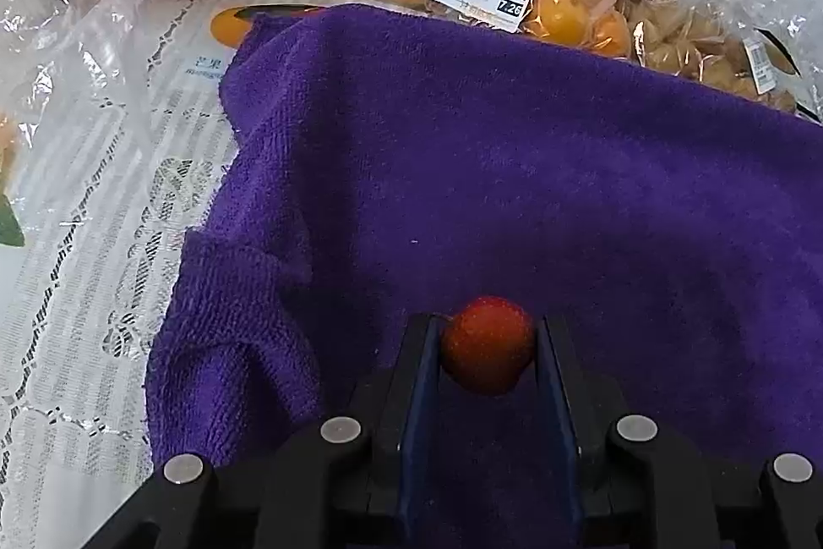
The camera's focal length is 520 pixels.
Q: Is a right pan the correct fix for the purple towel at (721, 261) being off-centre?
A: yes
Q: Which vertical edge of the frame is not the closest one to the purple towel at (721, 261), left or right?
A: left
